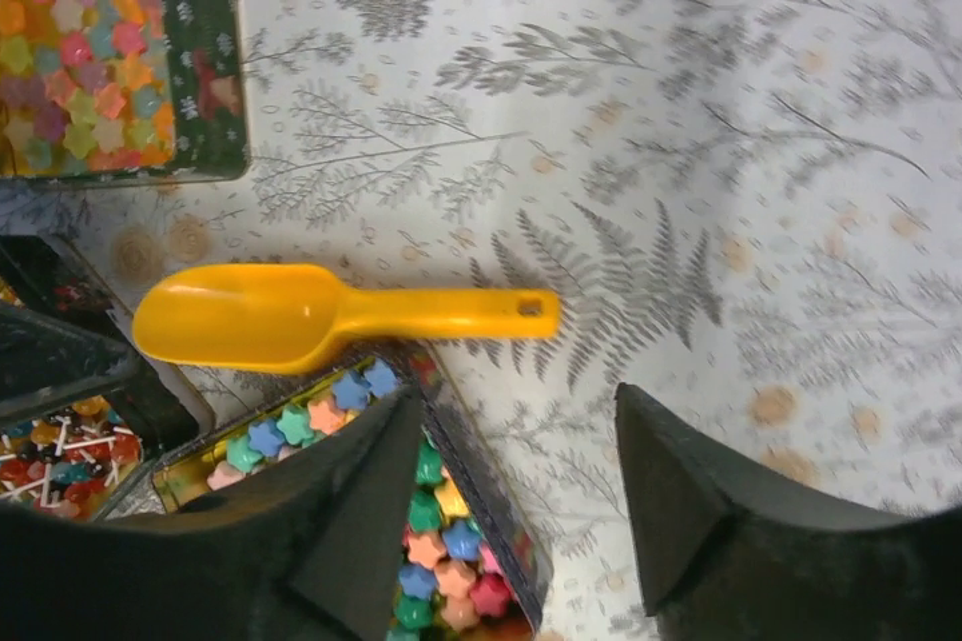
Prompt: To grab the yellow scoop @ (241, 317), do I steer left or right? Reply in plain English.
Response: From the hand's current position, the yellow scoop is to the left.

